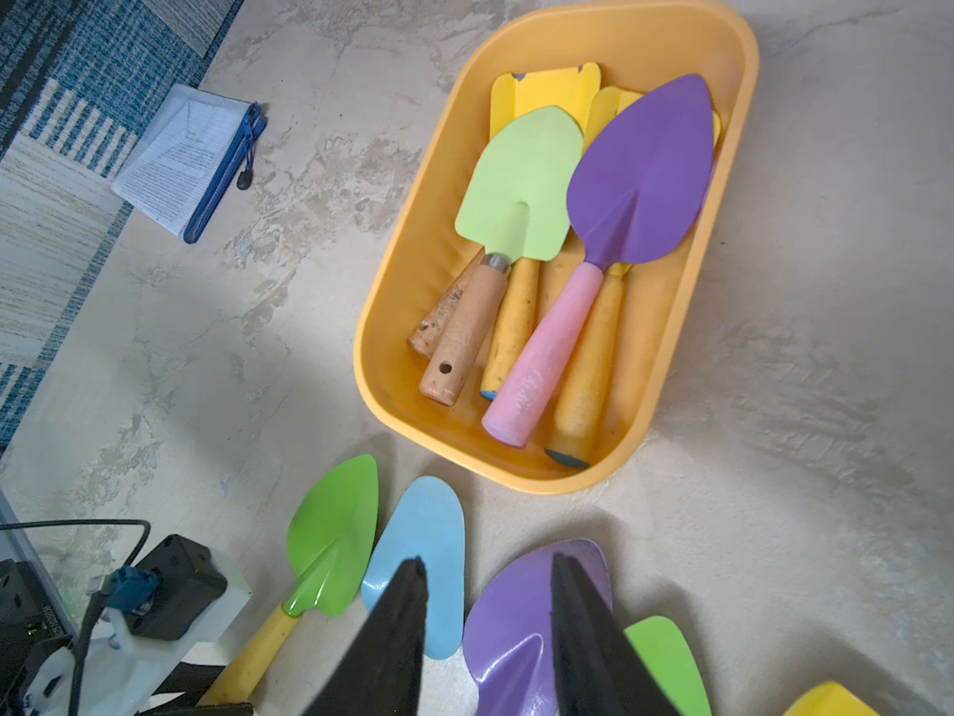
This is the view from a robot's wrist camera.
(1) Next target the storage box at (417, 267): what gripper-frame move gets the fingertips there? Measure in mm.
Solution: 45 left, 20 up, 187 forward
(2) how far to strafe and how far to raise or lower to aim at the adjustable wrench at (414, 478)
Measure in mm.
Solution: Not in this picture
